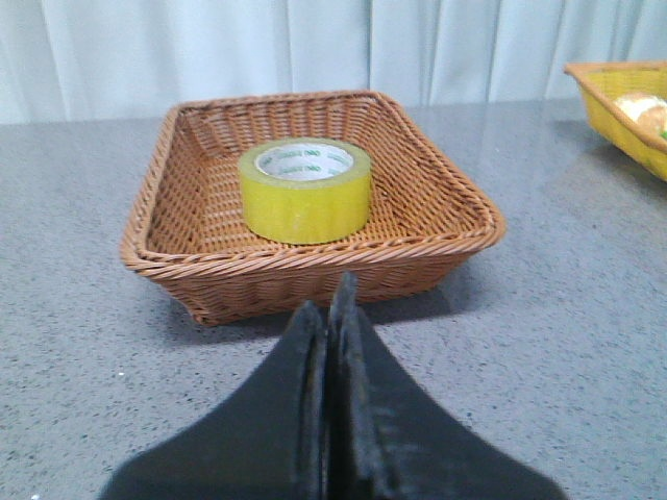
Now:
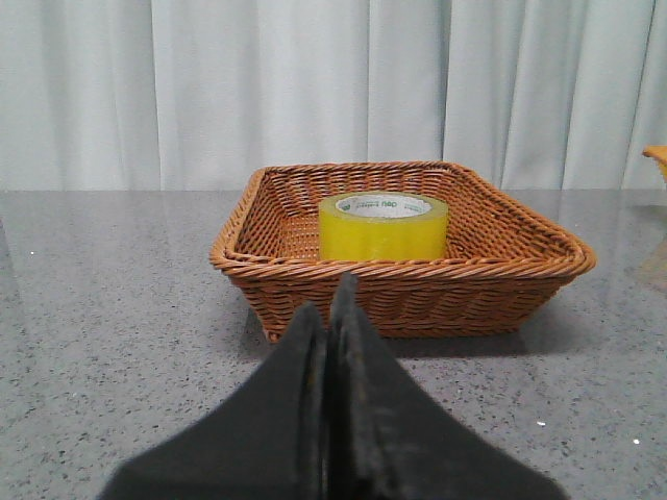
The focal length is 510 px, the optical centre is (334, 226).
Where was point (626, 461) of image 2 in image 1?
[521, 430]
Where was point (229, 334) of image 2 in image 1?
[154, 317]
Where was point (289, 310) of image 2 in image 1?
[211, 299]
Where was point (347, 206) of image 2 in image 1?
[268, 160]
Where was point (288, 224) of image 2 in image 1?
[210, 168]
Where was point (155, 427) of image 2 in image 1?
[84, 437]
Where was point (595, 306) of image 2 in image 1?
[507, 252]
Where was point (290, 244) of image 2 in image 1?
[212, 195]
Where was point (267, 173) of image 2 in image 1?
[181, 111]
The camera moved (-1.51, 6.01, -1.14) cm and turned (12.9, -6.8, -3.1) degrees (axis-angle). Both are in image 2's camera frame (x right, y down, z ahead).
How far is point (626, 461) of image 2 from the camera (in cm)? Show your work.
Match in image 1: (521, 430)
Lens distortion: small
With the camera's turn undone = (521, 430) rotated by (-12.9, 6.8, 3.1) degrees = (608, 611)
Parallax in y = 611 - 461 = 150 px
Pixels from centre = 611 - 226 = 385 px
Depth = (focal length × move down - pixels from centre × move ahead) / parallax = (510 × 6.01 - 385 × (-1.14)) / 150 = (3065.1 - (-438.9)) / 150 = 3504 / 150 = 23.4 cm
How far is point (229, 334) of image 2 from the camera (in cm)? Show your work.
Match in image 1: (154, 317)
Lens distortion: small
With the camera's turn undone = (154, 317) rotated by (-12.9, 6.8, 3.1) degrees = (203, 428)
Parallax in y = 428 - 334 = 94 px
Pixels from centre = 428 - 226 = 202 px
Depth = (focal length × move down - pixels from centre × move ahead) / parallax = (510 × 6.01 - 202 × (-1.14)) / 94 = (3065.1 - (-230.28)) / 94 = 3295.38 / 94 = 35.1 cm
